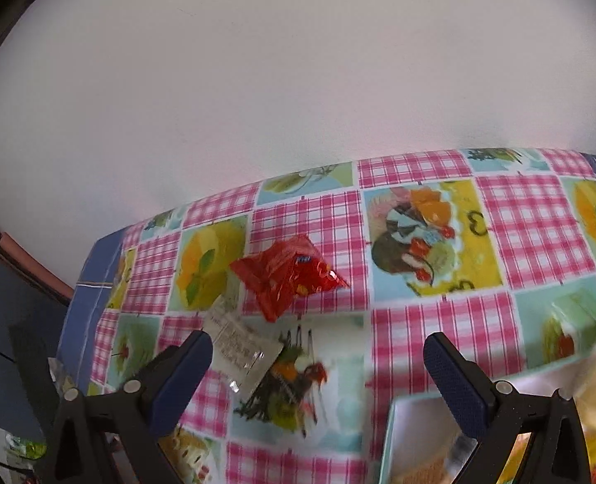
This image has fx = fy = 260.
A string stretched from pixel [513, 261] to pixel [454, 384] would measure 167 millimeters.
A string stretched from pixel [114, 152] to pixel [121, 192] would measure 97 millimeters.
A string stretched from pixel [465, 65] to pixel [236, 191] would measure 317 millimeters.
